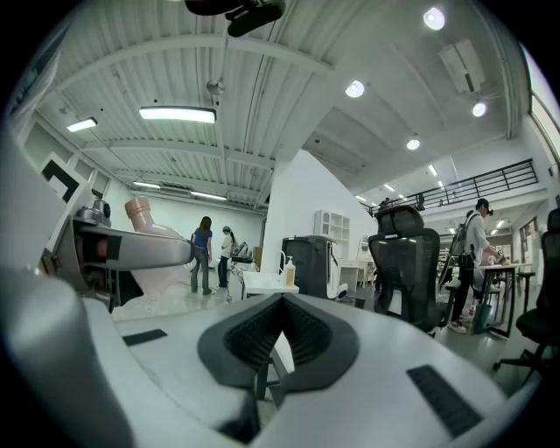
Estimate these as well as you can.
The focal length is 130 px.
Query: Check whether the spot at pixel column 233, row 135 lies at a greater depth than the spot at pixel column 220, row 278.
Result: no
Query: What's the z-distance of the spot at pixel column 286, row 206 from the camera (centimetres)?
Result: Depth: 208cm.
Query: I'd like the distance from the camera to the spot at pixel column 277, row 145. Give it in centimetres.
Result: Roughly 214cm.
Query: Camera-to-spot at pixel column 325, row 175 range (centimetres)?
Result: Roughly 350cm from the viewpoint.
Query: Is the spot at pixel column 374, row 145 set back farther from the camera than the spot at pixel column 331, row 281?
Result: yes
Query: Estimate how far the spot at pixel column 277, row 145 lies from the spot at pixel column 325, row 175 in the physical scene. Give it in centimetres.
Result: roughly 187cm
